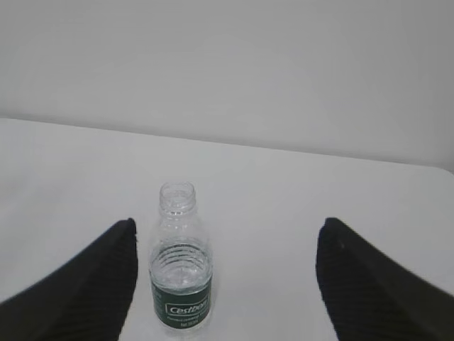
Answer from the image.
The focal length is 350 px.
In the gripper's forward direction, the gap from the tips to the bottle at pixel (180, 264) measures 5.3 inches.
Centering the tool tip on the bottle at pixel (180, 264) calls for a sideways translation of 1.4 inches left.
